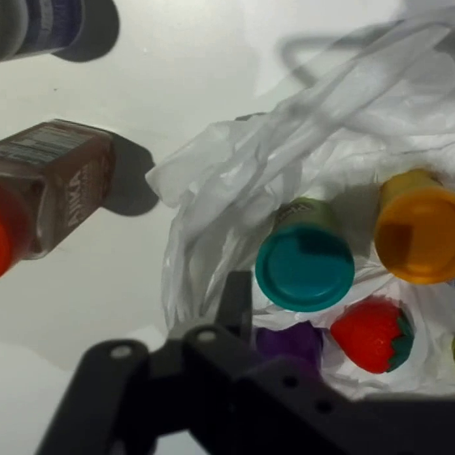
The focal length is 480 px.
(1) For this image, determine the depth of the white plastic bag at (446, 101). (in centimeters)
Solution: 24.3
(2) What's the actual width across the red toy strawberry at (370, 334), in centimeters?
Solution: 4.4
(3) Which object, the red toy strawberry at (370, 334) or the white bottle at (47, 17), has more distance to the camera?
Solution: red toy strawberry
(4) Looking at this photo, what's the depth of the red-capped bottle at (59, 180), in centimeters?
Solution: 21.9
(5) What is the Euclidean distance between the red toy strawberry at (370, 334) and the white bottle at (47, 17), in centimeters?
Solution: 22.9
